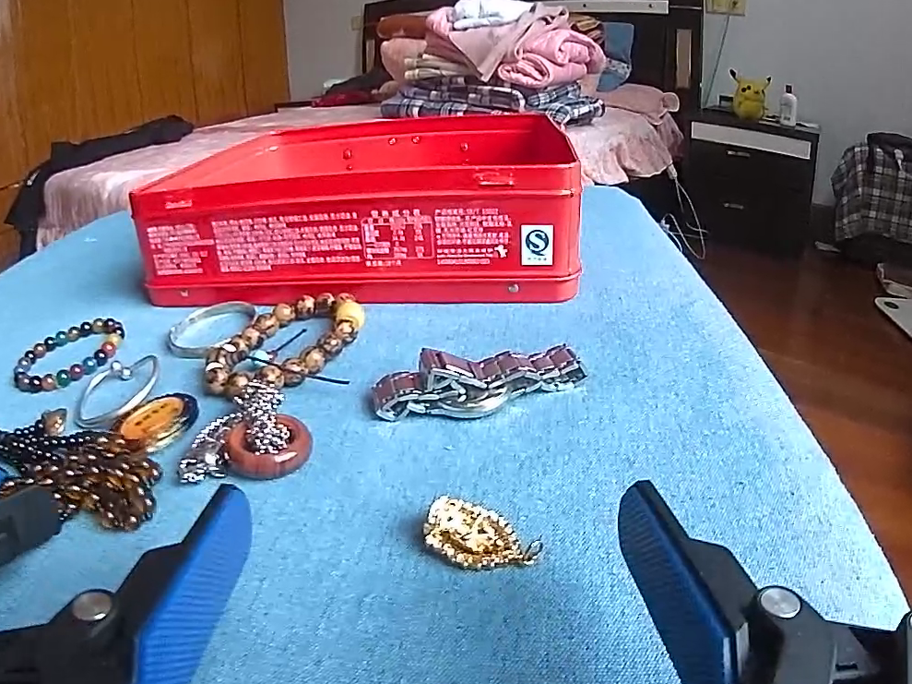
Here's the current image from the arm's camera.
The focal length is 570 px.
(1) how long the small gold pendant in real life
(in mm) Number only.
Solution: 31
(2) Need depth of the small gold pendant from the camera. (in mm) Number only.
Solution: 140
